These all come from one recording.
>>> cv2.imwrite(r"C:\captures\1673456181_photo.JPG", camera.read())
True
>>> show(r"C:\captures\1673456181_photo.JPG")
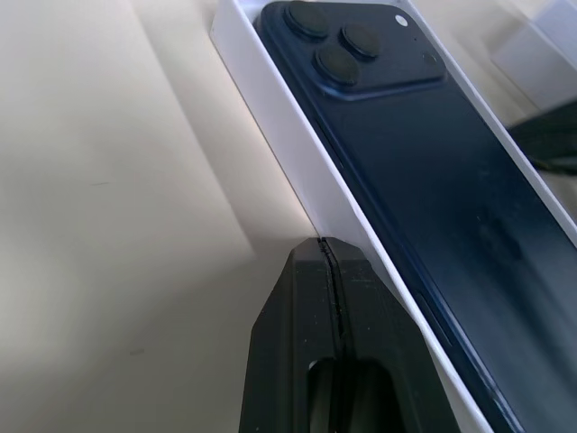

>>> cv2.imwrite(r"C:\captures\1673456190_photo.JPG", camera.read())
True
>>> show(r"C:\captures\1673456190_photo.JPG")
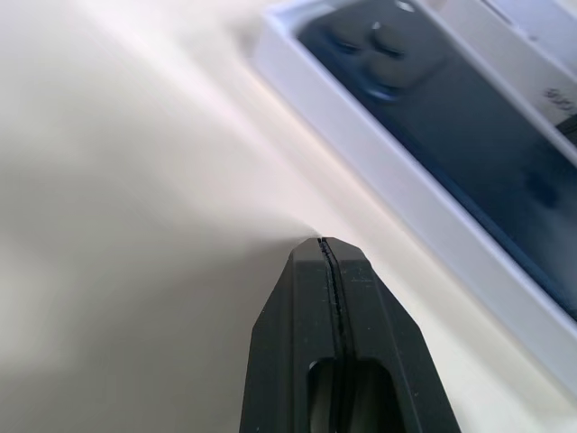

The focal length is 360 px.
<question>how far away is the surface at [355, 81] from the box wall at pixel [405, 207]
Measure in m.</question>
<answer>0.042 m.</answer>
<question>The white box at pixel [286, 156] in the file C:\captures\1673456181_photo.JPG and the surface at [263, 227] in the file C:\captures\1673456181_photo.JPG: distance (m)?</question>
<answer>0.022 m.</answer>
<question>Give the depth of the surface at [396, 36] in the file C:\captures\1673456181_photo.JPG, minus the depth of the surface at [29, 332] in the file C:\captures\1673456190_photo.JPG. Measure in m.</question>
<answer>0.057 m.</answer>
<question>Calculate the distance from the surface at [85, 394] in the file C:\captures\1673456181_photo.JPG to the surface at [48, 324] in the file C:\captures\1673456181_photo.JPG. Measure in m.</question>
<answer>0.017 m.</answer>
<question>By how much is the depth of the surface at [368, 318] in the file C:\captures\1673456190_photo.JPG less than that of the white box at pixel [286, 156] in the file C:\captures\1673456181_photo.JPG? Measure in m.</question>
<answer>0.042 m.</answer>
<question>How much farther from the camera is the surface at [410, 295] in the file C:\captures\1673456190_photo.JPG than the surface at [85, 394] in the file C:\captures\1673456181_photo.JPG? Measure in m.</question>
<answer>0.035 m.</answer>
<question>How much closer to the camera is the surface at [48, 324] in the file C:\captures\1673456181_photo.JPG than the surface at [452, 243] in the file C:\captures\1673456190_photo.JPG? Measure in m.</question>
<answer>0.033 m.</answer>
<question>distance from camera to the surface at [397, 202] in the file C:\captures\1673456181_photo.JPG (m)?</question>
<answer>0.095 m.</answer>
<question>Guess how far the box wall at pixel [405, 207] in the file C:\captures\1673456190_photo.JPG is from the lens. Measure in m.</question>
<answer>0.112 m.</answer>
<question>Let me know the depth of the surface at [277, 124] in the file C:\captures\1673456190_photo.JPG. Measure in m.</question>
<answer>0.115 m.</answer>
